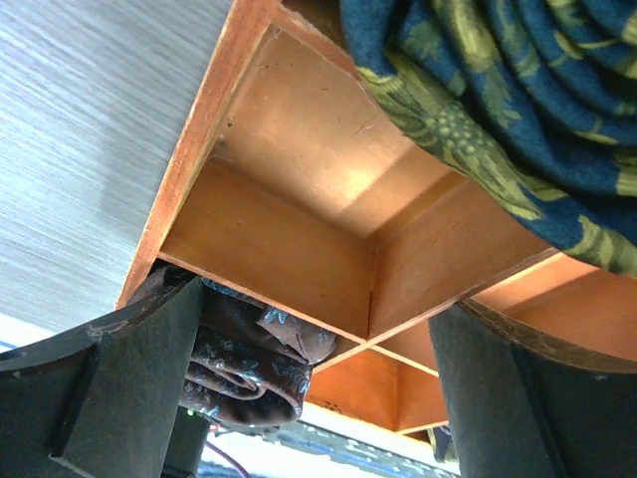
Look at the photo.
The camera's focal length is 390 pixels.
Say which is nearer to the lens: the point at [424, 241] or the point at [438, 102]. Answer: The point at [438, 102]
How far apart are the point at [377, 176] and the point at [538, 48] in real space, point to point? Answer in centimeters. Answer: 7.7 centimeters
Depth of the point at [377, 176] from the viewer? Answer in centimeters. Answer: 14.9 centimeters
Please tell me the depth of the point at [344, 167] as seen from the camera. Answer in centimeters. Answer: 14.7 centimeters
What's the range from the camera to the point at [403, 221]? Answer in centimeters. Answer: 16.3 centimeters
